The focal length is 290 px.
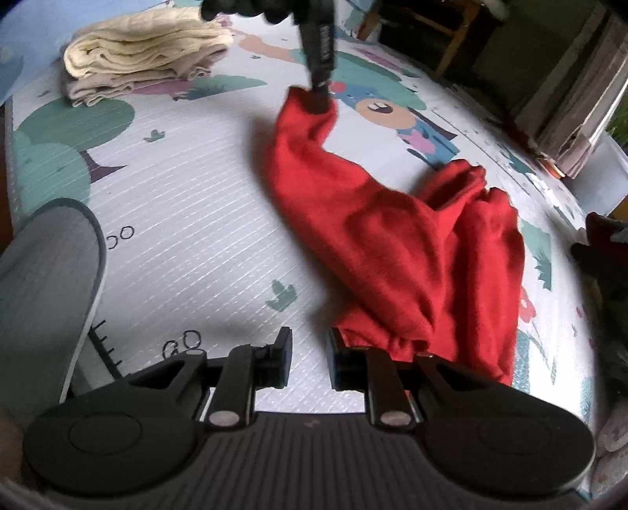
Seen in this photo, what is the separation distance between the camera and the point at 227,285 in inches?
7.68

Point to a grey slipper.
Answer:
[43,290]

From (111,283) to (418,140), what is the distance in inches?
19.09

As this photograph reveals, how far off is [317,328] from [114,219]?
0.588ft

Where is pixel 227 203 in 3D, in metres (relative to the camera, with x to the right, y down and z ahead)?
(-0.070, -0.052, 0.236)

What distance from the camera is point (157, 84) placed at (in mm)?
319

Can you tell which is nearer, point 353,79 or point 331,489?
point 331,489

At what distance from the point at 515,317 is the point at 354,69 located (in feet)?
2.167

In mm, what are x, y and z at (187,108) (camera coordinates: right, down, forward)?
(-155, -197, 302)

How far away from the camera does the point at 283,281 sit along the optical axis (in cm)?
21.1

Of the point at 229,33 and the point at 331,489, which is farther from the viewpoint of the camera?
the point at 229,33

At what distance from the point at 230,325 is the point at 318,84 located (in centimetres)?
23.0

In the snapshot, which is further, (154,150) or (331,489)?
(154,150)

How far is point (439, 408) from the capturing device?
0.057m

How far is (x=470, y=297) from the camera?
237 millimetres

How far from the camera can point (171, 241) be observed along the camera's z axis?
0.199 m

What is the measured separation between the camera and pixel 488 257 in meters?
0.266

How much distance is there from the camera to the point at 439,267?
0.671ft

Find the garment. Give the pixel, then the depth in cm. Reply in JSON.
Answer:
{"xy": [393, 243], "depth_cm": 21.1}
